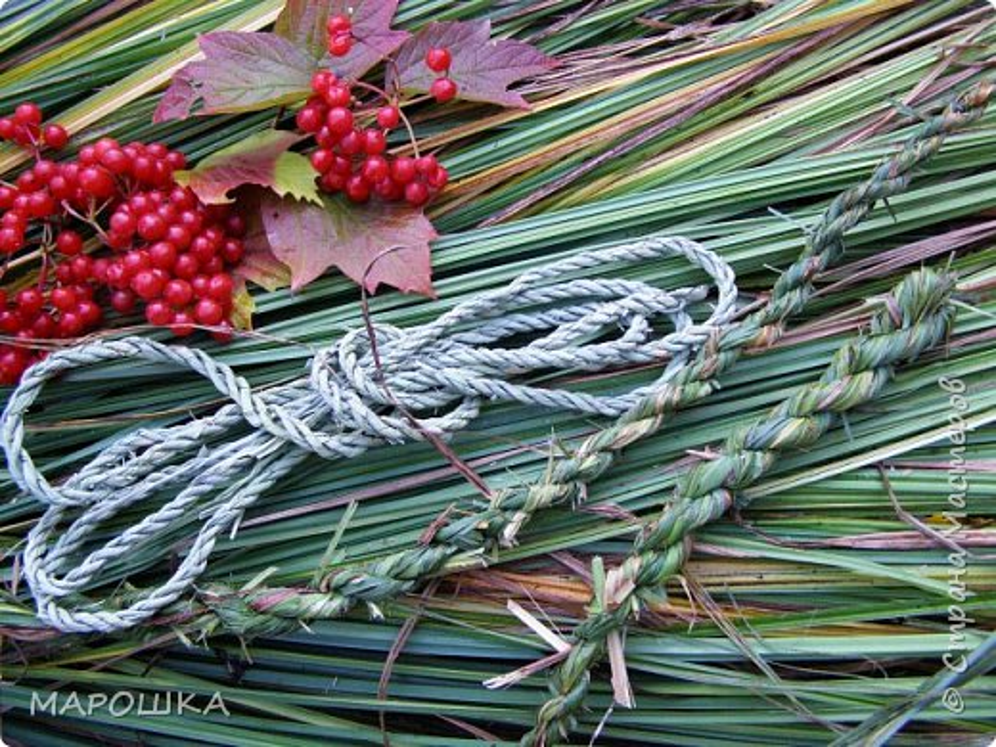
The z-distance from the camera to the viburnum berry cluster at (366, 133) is 21.0 in.
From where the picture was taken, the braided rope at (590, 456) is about 19.3 in away.
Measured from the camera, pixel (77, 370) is 21.3 in away.
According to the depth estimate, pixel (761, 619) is 19.3 in from the camera.
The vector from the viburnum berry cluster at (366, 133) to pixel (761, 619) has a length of 8.5 in.
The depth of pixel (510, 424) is 20.5 in.
